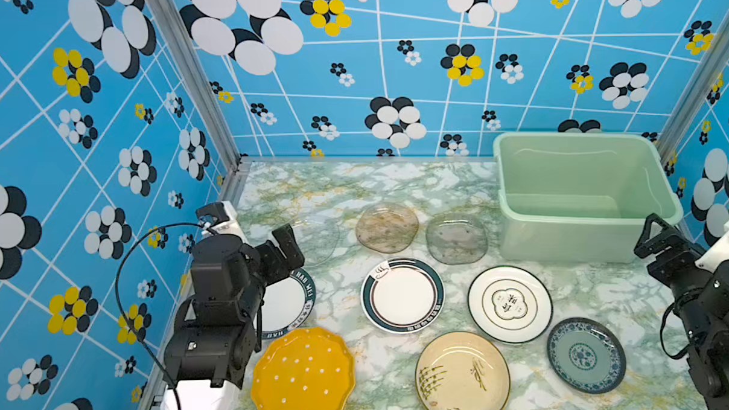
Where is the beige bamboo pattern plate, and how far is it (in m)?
(463, 378), 0.855 m
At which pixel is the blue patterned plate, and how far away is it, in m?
(584, 352), 0.884 m
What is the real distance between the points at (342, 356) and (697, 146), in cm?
96.9
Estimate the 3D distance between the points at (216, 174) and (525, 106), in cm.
84.3
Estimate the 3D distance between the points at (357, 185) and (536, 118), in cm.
50.3
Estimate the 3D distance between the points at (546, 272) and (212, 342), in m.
0.73
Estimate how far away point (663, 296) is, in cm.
96.4
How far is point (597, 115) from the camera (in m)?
1.14
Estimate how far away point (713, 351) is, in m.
0.53
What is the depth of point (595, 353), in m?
0.88
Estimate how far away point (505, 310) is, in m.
0.94
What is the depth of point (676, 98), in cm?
111.3
